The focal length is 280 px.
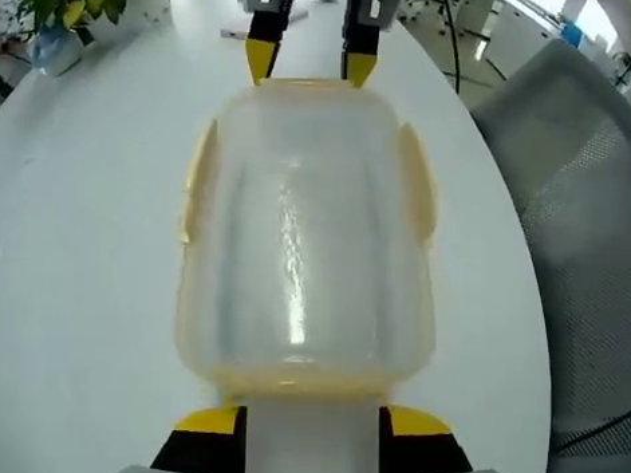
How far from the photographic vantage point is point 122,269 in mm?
182

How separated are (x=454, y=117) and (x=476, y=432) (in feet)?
1.027

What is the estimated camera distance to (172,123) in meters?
0.252

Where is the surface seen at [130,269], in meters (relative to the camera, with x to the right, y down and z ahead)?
(-0.141, 0.021, 0.183)

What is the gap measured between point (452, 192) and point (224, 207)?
190 millimetres

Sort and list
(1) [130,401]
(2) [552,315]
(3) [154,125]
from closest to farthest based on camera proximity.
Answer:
(1) [130,401] < (2) [552,315] < (3) [154,125]

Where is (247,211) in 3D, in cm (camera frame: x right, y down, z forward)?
(-5.0, -2.0, 20.6)

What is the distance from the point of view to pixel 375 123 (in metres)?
0.257

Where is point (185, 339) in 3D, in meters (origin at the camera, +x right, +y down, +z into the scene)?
(-0.086, 0.065, 0.164)

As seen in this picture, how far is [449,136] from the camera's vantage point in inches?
10.33

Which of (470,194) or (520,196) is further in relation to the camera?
(520,196)

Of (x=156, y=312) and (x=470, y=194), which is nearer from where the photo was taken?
(x=156, y=312)

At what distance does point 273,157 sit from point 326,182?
5.1 cm

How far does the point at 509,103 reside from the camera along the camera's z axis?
0.248 meters

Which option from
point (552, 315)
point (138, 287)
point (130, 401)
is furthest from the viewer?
point (552, 315)

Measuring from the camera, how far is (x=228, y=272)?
0.185 meters

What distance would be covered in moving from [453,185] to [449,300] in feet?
0.353

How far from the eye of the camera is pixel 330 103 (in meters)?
0.266

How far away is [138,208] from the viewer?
0.677 feet

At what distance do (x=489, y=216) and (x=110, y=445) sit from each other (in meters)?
0.366

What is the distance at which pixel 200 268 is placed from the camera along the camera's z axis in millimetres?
186

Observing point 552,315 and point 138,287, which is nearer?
point 138,287

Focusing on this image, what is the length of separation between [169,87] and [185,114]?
0.256 ft
